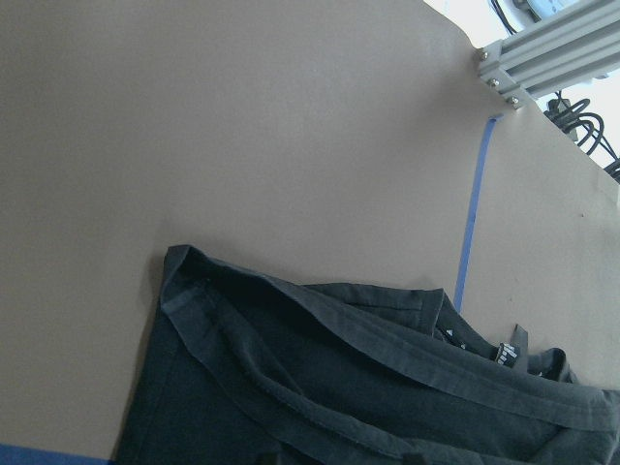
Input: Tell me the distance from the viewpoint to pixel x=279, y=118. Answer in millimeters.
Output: Around 305 mm.
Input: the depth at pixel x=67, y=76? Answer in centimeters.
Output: It's roughly 23 cm from the lens.
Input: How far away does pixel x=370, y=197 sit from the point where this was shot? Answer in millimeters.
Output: 343 mm, roughly.
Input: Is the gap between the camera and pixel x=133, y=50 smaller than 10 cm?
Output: No.
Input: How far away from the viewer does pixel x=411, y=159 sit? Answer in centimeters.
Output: About 37 cm from the camera.
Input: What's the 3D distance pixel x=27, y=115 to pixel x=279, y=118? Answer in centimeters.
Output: About 15 cm.
